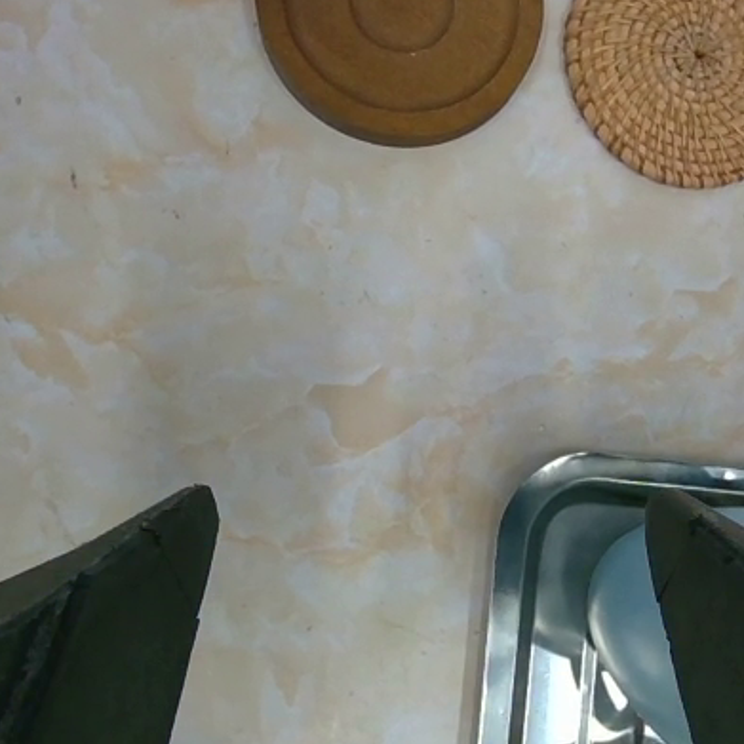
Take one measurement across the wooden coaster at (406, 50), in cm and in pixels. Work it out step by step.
True size ≈ 9.9 cm
Opposite edges: (269, 51), (533, 51)
Size in pixels = 533 - 269 = 264 px
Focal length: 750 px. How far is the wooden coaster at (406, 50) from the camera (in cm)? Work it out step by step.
Depth = focal length · true size / size in pixels = 750 · 9.9 / 264 = 28.1 cm
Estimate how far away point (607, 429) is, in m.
0.29
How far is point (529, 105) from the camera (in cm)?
29.3
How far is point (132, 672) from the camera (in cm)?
10.9
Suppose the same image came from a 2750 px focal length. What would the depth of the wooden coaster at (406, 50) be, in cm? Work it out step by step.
Depth = focal length · true size / size in pixels = 2750 · 9.9 / 264 = 103.1 cm
